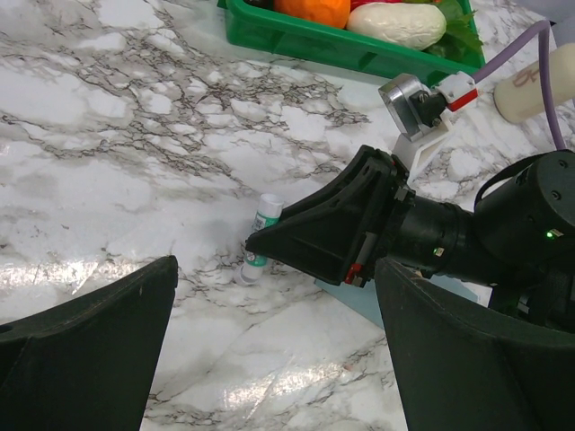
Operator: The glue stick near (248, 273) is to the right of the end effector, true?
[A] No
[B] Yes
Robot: [A] No
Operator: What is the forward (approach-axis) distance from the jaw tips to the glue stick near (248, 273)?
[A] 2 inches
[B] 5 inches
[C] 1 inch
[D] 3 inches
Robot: [D] 3 inches
